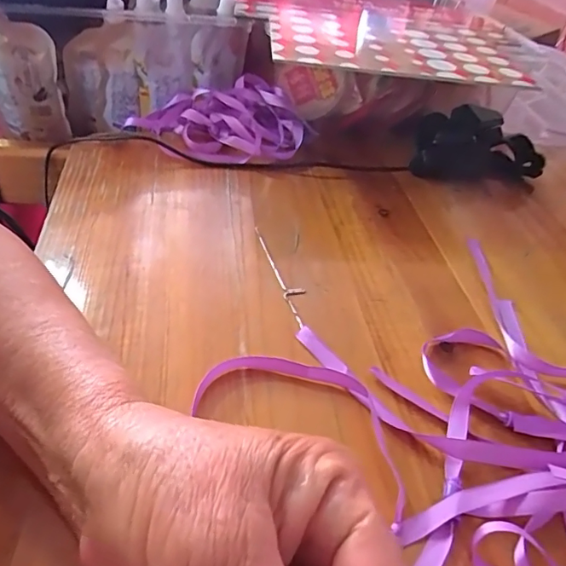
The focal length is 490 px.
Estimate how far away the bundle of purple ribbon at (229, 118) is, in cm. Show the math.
Edges: (123, 126), (309, 127)
Real size ≈ 18.3 cm
Size in pixels = √((309 − 123)² + (127 − 126)²) = 186 px
Depth = focal length × real size / size in pixels = 490 × 18.3 / 186 = 48.2 cm
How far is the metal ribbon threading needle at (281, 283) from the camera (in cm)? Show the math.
Edges: (255, 227), (305, 325)
Real size ≈ 7.9 cm
Size in pixels = √((305 − 255)² + (325 − 227)²) = 110 px
Depth = focal length × real size / size in pixels = 490 × 7.9 / 110 = 35.2 cm
